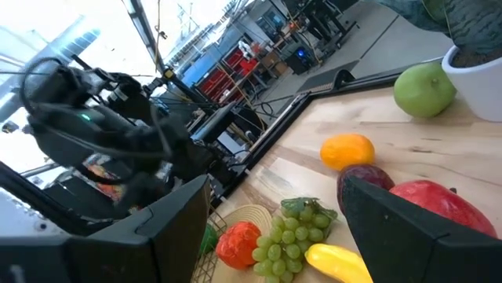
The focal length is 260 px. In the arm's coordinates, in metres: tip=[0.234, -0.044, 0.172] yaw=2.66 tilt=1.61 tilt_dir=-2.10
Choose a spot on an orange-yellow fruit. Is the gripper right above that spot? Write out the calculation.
Orange-yellow fruit: pixel (347, 149)
Where the gripper would land: below the image
Gap right in the image ≈ 0.043 m
Gap up in the image ≈ 0.252 m
Image right, in the arm's axes = (cos(yaw), sin(yaw)) = (cos(2.66), sin(2.66)) = (-0.886, 0.463)
Image up, in the arm's axes = (-sin(yaw), cos(yaw)) = (-0.463, -0.886)
Move = gap right · image right + gap up · image up = 0.043 · (-0.886, 0.463) + 0.252 · (-0.463, -0.886) = (-0.155, -0.203) m
Goal = tip + move = (0.234, -0.044) + (-0.155, -0.203) = (0.079, -0.247) m
Distance to move = √((-0.155)² + (-0.203)²) = 0.255 m
Lined up (within 0.02 m)? 0.255 ≥ 0.02, so no
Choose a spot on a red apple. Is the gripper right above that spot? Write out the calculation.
Red apple: pixel (420, 192)
Where the gripper would land: below the image
Gap right in the image ≈ 0.055 m
Gap up in the image ≈ 0.078 m
Image right, in the arm's axes = (cos(yaw), sin(yaw)) = (cos(2.66), sin(2.66)) = (-0.886, 0.463)
Image up, in the arm's axes = (-sin(yaw), cos(yaw)) = (-0.463, -0.886)
Move = gap right · image right + gap up · image up = 0.055 · (-0.886, 0.463) + 0.078 · (-0.463, -0.886) = (-0.085, -0.044) m
Goal = tip + move = (0.234, -0.044) + (-0.085, -0.044) = (0.149, -0.088) m
Distance to move = √((-0.085)² + (-0.044)²) = 0.096 m
Lined up (within 0.02 m)? 0.096 ≥ 0.02, so no
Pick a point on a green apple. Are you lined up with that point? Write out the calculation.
Green apple: pixel (424, 89)
Where the gripper would land: below the image
Gap right in the image ≈ 0.166 m
Gap up in the image ≈ 0.236 m
Image right, in the arm's axes = (cos(yaw), sin(yaw)) = (cos(2.66), sin(2.66)) = (-0.886, 0.463)
Image up, in the arm's axes = (-sin(yaw), cos(yaw)) = (-0.463, -0.886)
Move = gap right · image right + gap up · image up = 0.166 · (-0.886, 0.463) + 0.236 · (-0.463, -0.886) = (-0.256, -0.132) m
Goal = tip + move = (0.234, -0.044) + (-0.256, -0.132) = (-0.022, -0.176) m
Distance to move = √((-0.256)² + (-0.132)²) = 0.288 m
Lined up (within 0.02 m)? 0.288 ≥ 0.02, so no
